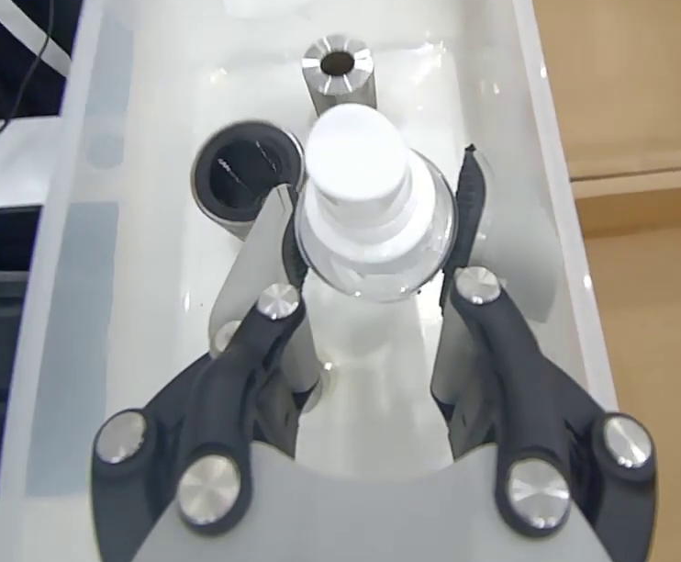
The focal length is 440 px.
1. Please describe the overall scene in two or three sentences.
A two-fingered robotic gripper is positioned over a pale, translucent plastic bin, with a clear bottle with a white top between its fingers. Two hollow cylindrical objects stand in the bin nearby, one with a thick metal rim and the other with a dark interior. Brown surfaces resembling cardboard are visible to the right of the bin.
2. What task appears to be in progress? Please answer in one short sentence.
The gripper appears to be picking up or placing a bottle in a plastic bin.
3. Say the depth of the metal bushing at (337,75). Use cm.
roughly 22.3 cm
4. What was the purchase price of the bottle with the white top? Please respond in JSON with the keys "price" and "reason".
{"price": null, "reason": "The price cannot be determined from the photo."}
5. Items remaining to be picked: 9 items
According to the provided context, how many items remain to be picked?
9 items remain.
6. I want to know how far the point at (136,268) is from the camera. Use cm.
roughly 23.5 cm
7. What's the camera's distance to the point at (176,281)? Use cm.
roughly 26.3 cm
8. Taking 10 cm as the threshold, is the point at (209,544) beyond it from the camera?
no
